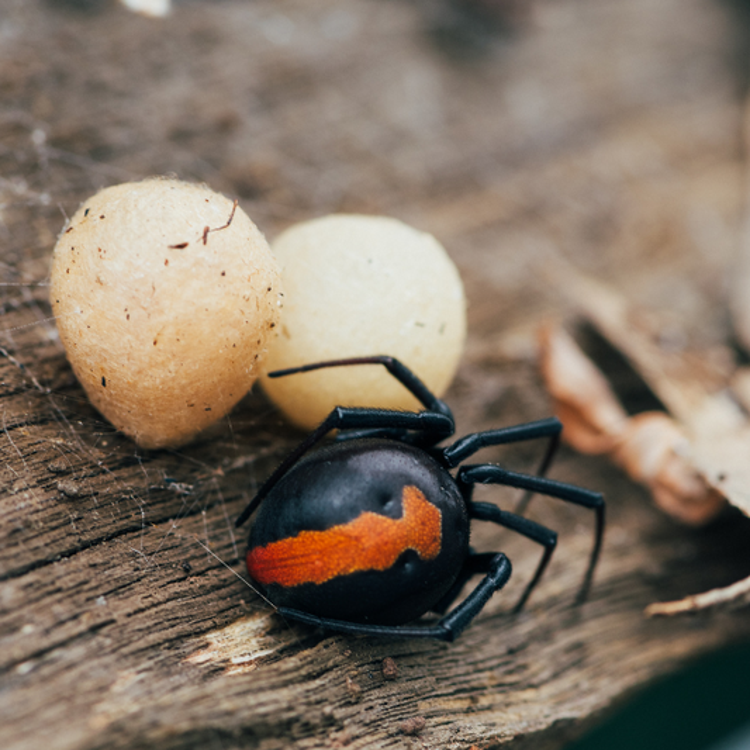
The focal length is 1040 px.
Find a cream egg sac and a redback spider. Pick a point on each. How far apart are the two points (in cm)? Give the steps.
Cream egg sac: at (163, 306), depth ≈ 4.6 cm
Redback spider: at (394, 519), depth ≈ 4.6 cm
Gap in the image plane ≈ 1.4 cm
Depth gap = 4.6 - 4.6 = 0.0 cm
Distance = √(gap in the image plane² + depth gap²) = √(1.4² + 0.0²) = 1.4 cm
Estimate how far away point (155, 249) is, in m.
0.046
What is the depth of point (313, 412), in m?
0.054
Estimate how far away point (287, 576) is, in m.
0.046
